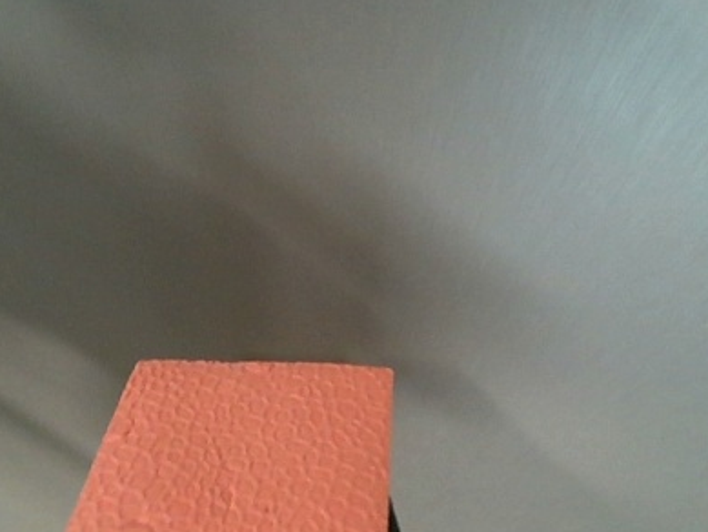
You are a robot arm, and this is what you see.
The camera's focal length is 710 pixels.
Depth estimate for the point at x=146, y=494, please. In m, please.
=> about 0.123 metres
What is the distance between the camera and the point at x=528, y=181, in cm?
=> about 16.5 centimetres
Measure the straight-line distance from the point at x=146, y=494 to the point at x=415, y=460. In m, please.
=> about 0.094 metres
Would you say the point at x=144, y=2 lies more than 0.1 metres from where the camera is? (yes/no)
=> yes
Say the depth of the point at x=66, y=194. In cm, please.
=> about 17.7 centimetres
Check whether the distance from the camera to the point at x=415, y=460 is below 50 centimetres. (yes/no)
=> yes
